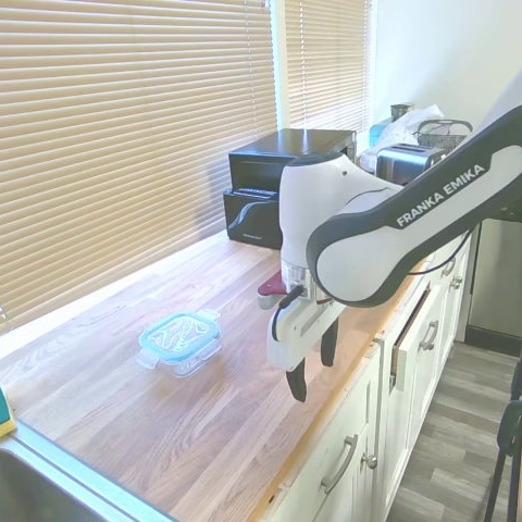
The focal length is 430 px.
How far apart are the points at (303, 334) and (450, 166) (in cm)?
29.1
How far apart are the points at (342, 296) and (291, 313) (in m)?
0.12
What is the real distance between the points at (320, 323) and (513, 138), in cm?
34.7
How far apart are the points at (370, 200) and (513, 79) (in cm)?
16.8
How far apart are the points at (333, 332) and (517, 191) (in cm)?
38.1
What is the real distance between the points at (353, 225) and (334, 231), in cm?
2.1
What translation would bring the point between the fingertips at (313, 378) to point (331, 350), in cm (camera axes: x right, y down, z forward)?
2.8, -4.2, 1.1
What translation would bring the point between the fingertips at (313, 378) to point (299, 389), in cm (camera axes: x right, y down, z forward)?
-2.3, 0.2, -5.1
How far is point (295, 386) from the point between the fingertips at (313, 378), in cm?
5.8
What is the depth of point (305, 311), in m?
0.55
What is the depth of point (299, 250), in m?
0.53
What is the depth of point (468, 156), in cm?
34.8
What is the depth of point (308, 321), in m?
0.57
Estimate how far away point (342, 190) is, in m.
0.49
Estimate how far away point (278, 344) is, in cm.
53.2
